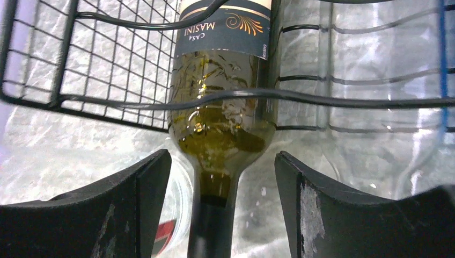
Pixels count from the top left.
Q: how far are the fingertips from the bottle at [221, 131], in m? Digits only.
0.026
